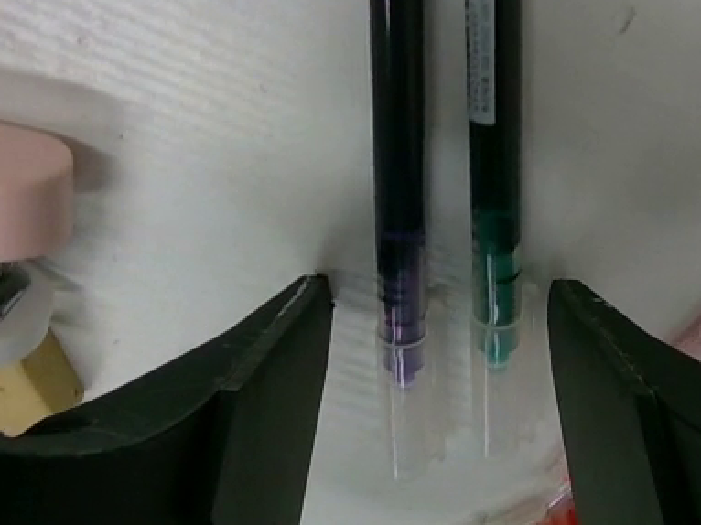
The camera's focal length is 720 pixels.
Distance from camera: which is greater, point (x=374, y=39) or point (x=291, y=236)?
=> point (x=291, y=236)
What distance separates point (x=335, y=185) from the camera? Measure in inches.
=> 5.5 in
Of the two, point (x=593, y=134) and point (x=687, y=412), which is closest to the camera?
=> point (x=687, y=412)
Which object, point (x=550, y=123) or point (x=30, y=496), has more distance to the camera?
=> point (x=550, y=123)
How much is the distance from point (x=550, y=123) to point (x=30, y=496)? Measure in inches.
=> 4.1 in
